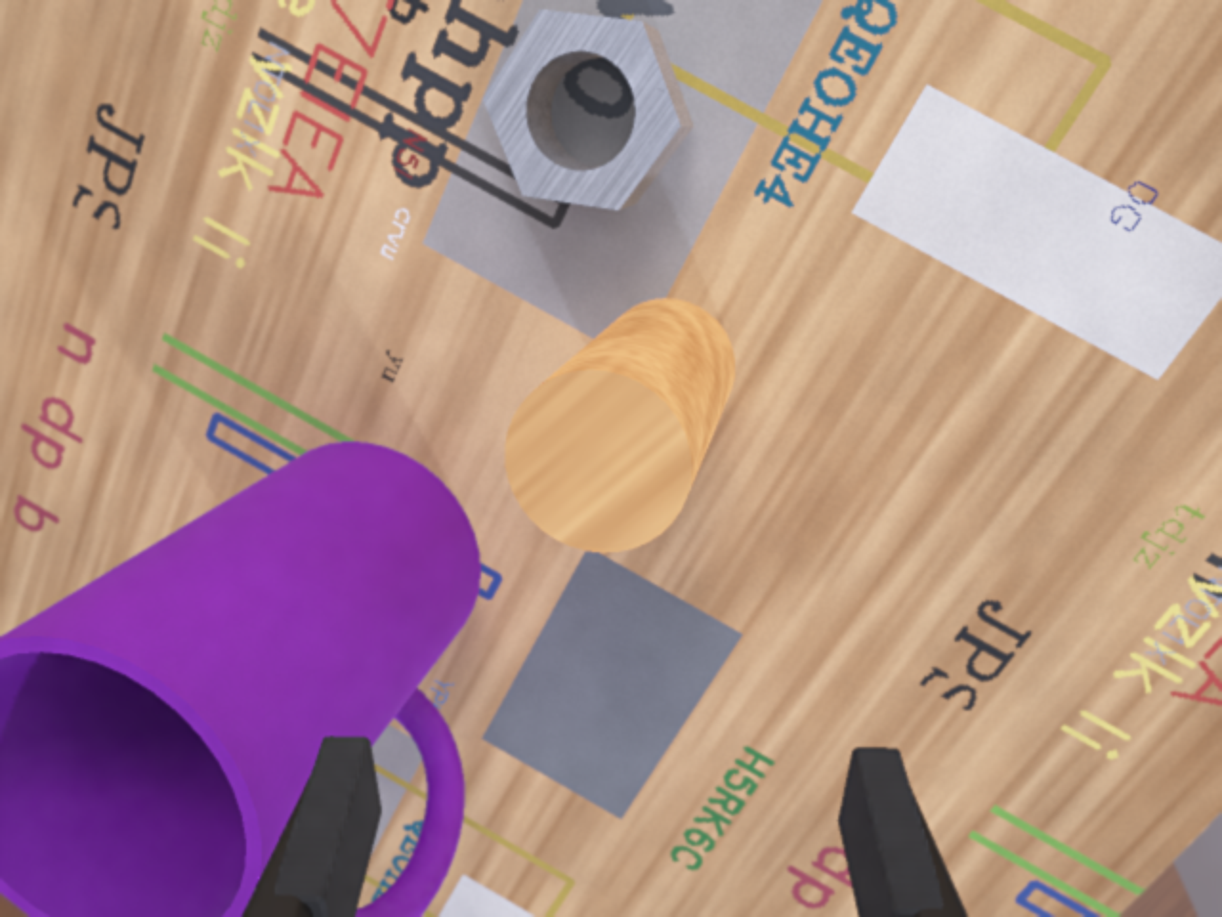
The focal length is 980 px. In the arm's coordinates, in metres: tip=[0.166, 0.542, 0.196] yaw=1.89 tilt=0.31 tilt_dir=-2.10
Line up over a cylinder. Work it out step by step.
Cylinder: pixel (621, 428)
Going straight down, the gripper lands at: (716, 477)
Offset right in the picture ≈ -0.010 m
Offset up in the picture ≈ 0.035 m
Picture right, in the arm's axes = (cos(yaw), sin(yaw)) = (cos(1.89), sin(1.89)) = (-0.314, 0.949)
Picture up, in the arm's axes = (-sin(yaw), cos(yaw)) = (-0.949, -0.314)
Move = offset right · picture right + offset up · picture up = -0.010 · (-0.314, 0.949) + 0.035 · (-0.949, -0.314) = (-0.030, -0.020) m
Goal = tip + move = (0.166, 0.542) + (-0.030, -0.020) = (0.136, 0.522) m
Distance to move = √((-0.030)² + (-0.020)²) = 0.036 m
Already lined up (within 0.02 m)? 0.036 ≥ 0.02, so no
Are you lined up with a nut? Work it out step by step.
Nut: pixel (535, 92)
Going straight down, the gripper lands at: (716, 477)
Offset right in the picture ≈ -0.044 m
Offset up in the picture ≈ 0.091 m
Picture right, in the arm's axes = (cos(yaw), sin(yaw)) = (cos(1.89), sin(1.89)) = (-0.314, 0.949)
Picture up, in the arm's axes = (-sin(yaw), cos(yaw)) = (-0.949, -0.314)
Move = offset right · picture right + offset up · picture up = -0.044 · (-0.314, 0.949) + 0.091 · (-0.949, -0.314) = (-0.073, -0.070) m
Goal = tip + move = (0.166, 0.542) + (-0.073, -0.070) = (0.093, 0.472) m
Distance to move = √((-0.073)² + (-0.070)²) = 0.101 m
Lined up (within 0.02 m)? 0.101 ≥ 0.02, so no
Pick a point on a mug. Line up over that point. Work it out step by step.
Mug: pixel (252, 671)
Going straight down, the gripper lands at: (716, 477)
Offset right in the picture ≈ -0.073 m
Offset up in the picture ≈ -0.011 m
Picture right, in the arm's axes = (cos(yaw), sin(yaw)) = (cos(1.89), sin(1.89)) = (-0.314, 0.949)
Picture up, in the arm's axes = (-sin(yaw), cos(yaw)) = (-0.949, -0.314)
Move = offset right · picture right + offset up · picture up = -0.073 · (-0.314, 0.949) + (-0.011) · (-0.949, -0.314) = (0.033, -0.066) m
Goal = tip + move = (0.166, 0.542) + (0.033, -0.066) = (0.199, 0.476) m
Distance to move = √(0.033² + (-0.066)²) = 0.074 m
Already lined up (within 0.02 m)? 0.074 ≥ 0.02, so no
